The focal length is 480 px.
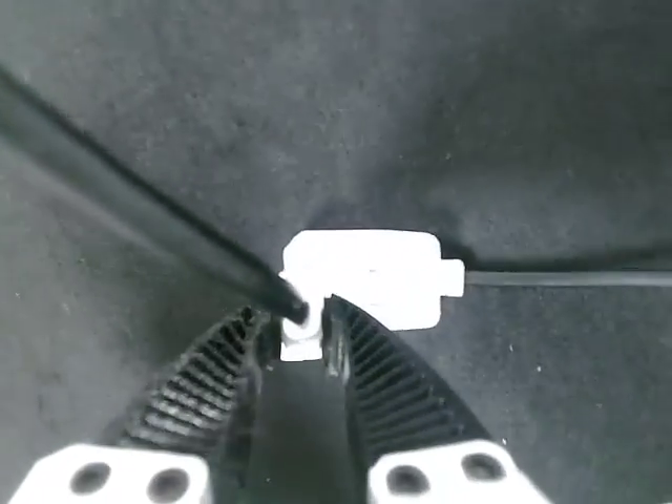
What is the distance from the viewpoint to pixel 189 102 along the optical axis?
171mm

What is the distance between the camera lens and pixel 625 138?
0.13 metres

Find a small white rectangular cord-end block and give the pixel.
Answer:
(366, 274)

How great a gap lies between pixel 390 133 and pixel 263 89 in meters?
0.05

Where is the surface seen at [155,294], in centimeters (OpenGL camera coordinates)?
(-7.4, -2.1, -20.4)

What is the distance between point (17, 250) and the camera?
0.726ft

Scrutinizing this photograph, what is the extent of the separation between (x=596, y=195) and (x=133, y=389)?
8.12 inches

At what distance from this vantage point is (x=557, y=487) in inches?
6.75

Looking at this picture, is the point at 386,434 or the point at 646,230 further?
the point at 646,230

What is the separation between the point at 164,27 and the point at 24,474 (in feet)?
0.86

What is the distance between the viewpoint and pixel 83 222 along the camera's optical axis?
204 millimetres

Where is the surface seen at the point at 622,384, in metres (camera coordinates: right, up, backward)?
(0.094, -0.045, -0.154)

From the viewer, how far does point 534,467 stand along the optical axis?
17.2cm

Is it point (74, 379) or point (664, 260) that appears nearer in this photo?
point (664, 260)

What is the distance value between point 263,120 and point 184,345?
104 millimetres

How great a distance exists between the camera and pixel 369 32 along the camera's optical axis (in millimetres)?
146

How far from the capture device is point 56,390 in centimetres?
24.2

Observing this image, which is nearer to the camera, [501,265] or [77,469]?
[77,469]
